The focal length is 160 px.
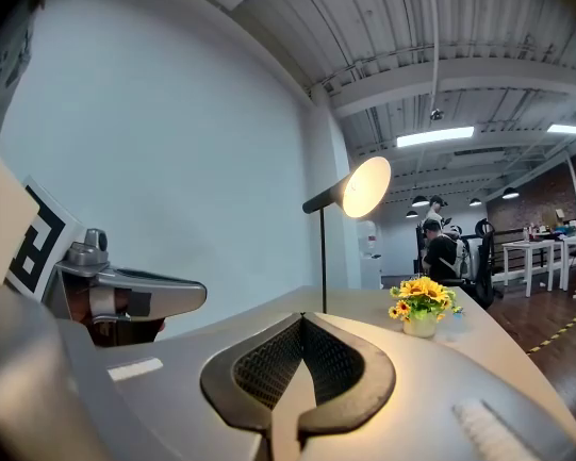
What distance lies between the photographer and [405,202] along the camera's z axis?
12.870ft

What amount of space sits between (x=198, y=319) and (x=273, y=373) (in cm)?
63.1

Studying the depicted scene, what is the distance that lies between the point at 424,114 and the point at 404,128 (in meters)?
0.451

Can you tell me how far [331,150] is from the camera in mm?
1380

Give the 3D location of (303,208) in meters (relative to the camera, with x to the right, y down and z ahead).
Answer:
(0.054, -0.077, 0.543)

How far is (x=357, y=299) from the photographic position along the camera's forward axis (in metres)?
0.719

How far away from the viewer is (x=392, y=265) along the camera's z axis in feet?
12.976

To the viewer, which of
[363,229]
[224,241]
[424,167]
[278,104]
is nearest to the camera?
[224,241]

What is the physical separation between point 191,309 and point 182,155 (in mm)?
651

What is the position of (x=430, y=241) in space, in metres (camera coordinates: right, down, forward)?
(1.422, 0.100, 1.246)

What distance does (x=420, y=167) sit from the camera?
10.146 ft

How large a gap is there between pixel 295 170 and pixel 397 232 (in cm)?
414.3

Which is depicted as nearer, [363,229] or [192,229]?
[192,229]

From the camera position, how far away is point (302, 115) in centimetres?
150.5

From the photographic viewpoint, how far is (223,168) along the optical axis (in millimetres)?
706

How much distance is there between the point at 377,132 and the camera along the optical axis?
2.372 meters

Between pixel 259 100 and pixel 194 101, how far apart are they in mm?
534

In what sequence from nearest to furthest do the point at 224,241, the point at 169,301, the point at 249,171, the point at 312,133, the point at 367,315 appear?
the point at 169,301, the point at 367,315, the point at 224,241, the point at 249,171, the point at 312,133

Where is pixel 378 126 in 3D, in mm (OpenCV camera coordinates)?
(1501, -1802, 2199)

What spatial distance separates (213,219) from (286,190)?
60.5 cm

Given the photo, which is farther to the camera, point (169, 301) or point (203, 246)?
point (203, 246)

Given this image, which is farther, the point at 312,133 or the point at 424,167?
the point at 424,167

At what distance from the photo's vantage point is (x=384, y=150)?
9.479 feet
